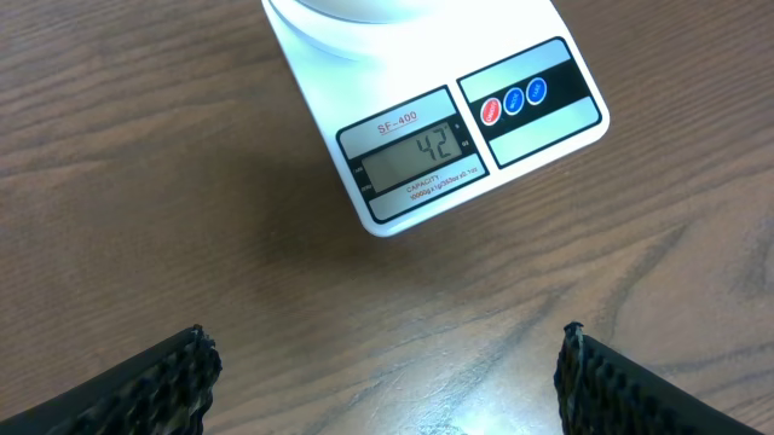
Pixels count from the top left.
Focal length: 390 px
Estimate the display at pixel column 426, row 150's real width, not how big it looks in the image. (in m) About 0.020 m across.
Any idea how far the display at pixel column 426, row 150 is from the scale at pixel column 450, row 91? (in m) ~0.036 m
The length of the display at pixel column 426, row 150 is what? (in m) About 0.051 m.
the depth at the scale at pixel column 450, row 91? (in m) That's 0.216 m.
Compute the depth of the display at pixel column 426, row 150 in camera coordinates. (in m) Its depth is about 0.212 m.
